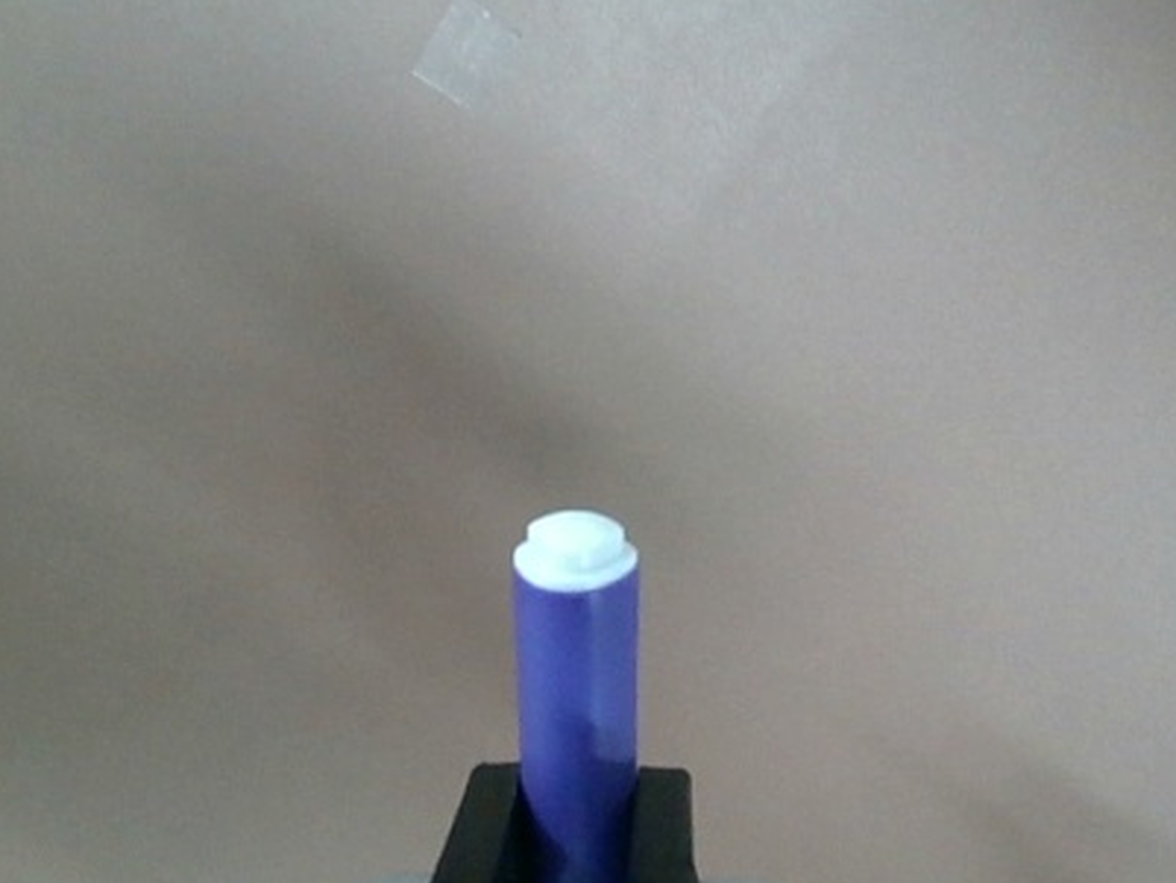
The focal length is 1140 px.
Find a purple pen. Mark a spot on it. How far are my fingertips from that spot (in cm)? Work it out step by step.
Where the fingertips would meet: pixel (577, 835), depth ≈ 16.4 cm
Purple pen: pixel (576, 567), depth ≈ 13.6 cm
Ahead = object depth − fingertip depth = 13.6 − 16.4 = -2.8 cm
Right of the fingertips ≈ 0.2 cm
Down from the fingertips ≈ -4.3 cm
Distance = √(ahead² + right² + down²) = √((-2.8)² + 0.2² + (-4.3)²) = 5.1 cm
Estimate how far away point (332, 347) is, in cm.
39.3
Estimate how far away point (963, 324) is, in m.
0.411
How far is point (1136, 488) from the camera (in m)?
0.435
